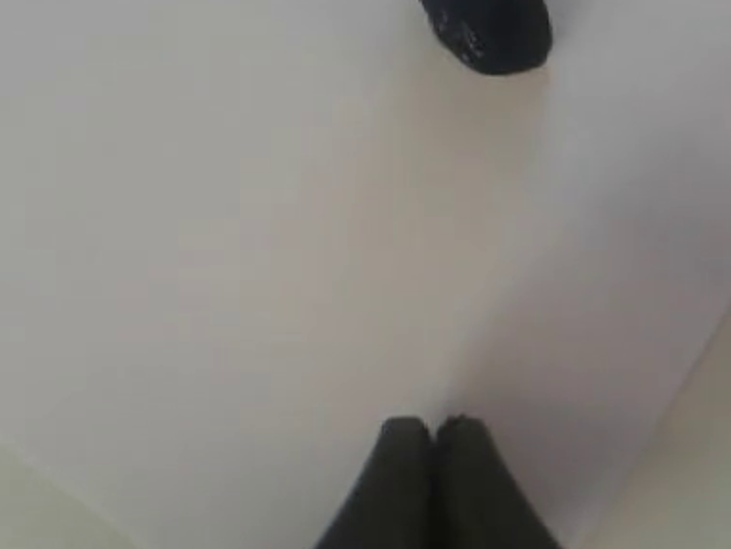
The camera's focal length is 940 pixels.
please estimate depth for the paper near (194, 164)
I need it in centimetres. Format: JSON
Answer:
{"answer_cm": 14.5}
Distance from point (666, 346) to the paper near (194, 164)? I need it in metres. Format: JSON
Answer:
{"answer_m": 0.075}
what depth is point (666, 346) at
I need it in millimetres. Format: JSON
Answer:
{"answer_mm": 131}
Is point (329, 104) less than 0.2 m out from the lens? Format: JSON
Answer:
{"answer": true}
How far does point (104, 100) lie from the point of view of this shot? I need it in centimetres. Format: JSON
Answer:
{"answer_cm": 14.9}
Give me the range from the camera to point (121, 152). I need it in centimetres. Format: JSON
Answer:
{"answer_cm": 14.6}
